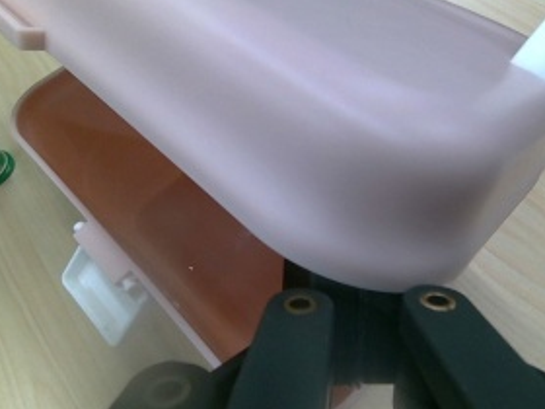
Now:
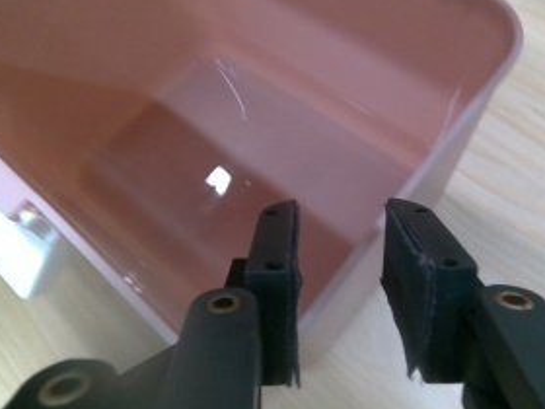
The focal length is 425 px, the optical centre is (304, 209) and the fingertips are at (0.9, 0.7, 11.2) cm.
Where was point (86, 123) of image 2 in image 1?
[147, 175]
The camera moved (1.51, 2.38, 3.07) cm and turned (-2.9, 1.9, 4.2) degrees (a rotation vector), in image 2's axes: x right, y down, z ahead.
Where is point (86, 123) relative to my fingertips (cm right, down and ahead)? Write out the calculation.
Match in image 1: (147, 175)
Lens distortion: small
With the camera's turn undone = (147, 175) rotated by (2.9, -1.9, -4.2) degrees = (127, 165)
Parallax in y = 165 - 123 = 42 px
Pixels from centre = 165 - 209 = -44 px
Depth = (focal length * move down - pixels from centre * move ahead) / parallax = (425 * 2.38 - (-44) * 3.07) / 42 = (1011.5 - (-135.08)) / 42 = 1146.58 / 42 = 27.3 cm
Right of the camera = (x - centre x) * depth / focal length = (86 - 304) * 27.3 / 425 = -14.0 cm
Down from the camera = (y - centre y) * depth / focal length = (123 - 209) * 27.3 / 425 = -5.5 cm
From the fingertips = (right, down, depth) - fingertips = (-14.0, -5.5, 27.3) - (0.9, 0.7, 11.2) = (-14.9, -6.2, 16.1) cm
Would closing now pinch that exact spot? no
